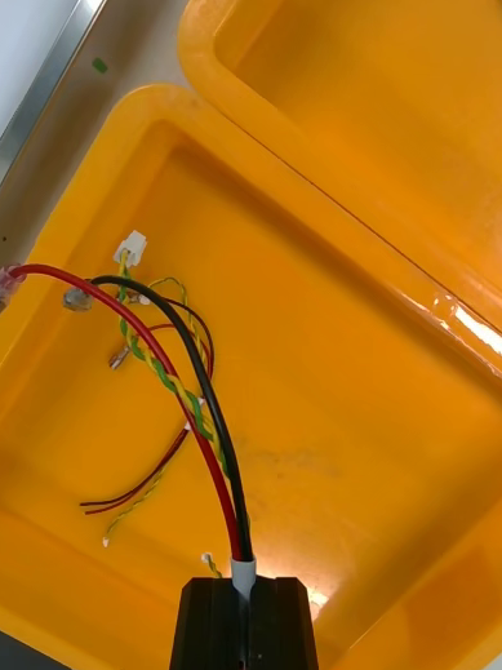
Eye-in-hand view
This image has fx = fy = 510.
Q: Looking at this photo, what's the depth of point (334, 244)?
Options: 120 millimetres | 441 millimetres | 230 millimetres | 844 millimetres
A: 230 millimetres
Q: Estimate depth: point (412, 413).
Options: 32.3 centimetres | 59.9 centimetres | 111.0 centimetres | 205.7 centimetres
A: 32.3 centimetres
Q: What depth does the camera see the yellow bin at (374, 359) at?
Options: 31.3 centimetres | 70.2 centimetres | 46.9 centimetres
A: 31.3 centimetres
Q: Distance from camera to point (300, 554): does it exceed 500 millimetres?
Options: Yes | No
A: No
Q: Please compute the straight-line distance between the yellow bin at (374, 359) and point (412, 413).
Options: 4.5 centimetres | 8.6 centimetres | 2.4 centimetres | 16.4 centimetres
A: 4.5 centimetres
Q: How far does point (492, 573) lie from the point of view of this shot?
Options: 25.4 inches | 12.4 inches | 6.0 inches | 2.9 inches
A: 12.4 inches
